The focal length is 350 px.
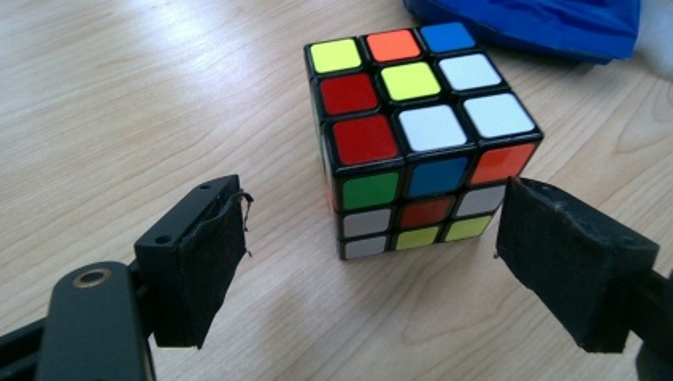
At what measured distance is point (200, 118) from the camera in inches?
6.99

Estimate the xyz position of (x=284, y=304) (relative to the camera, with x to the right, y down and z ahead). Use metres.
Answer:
(-0.018, 0.041, 0.123)

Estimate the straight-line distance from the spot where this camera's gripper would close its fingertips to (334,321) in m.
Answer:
0.040

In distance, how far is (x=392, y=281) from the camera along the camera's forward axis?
125 mm

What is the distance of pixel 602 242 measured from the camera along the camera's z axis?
6.1 cm

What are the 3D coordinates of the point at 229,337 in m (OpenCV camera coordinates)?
(-0.037, 0.050, 0.118)

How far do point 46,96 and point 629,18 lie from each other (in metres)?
0.309

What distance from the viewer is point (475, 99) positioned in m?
0.082

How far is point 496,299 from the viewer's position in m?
0.120

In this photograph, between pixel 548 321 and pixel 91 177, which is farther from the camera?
pixel 91 177

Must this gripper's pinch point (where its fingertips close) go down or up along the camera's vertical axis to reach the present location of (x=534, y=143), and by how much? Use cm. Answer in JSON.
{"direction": "up", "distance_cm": 1.8}

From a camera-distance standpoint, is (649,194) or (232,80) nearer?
(649,194)

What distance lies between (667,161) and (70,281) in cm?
21.1

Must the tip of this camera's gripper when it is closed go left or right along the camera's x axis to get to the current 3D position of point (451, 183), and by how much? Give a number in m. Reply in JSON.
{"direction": "right", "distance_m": 0.019}

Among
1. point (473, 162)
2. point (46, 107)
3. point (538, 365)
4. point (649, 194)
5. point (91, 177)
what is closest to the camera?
point (473, 162)

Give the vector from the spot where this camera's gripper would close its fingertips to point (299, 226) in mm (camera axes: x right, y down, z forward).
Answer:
(-25, 7, 27)

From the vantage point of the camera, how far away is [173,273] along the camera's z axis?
6.5 cm

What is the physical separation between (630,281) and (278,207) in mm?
115

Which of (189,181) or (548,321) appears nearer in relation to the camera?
(548,321)

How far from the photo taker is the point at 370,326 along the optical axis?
118 millimetres

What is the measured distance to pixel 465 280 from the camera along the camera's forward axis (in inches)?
4.89

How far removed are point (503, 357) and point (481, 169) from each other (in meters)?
0.068

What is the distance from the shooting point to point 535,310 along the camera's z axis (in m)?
0.117

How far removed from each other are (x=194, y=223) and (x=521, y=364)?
0.352 feet

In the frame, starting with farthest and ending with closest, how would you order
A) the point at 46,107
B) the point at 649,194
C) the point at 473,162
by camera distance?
1. the point at 46,107
2. the point at 649,194
3. the point at 473,162

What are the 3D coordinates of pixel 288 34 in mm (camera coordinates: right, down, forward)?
(-30, -98, 214)

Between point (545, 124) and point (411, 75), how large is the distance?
110 mm
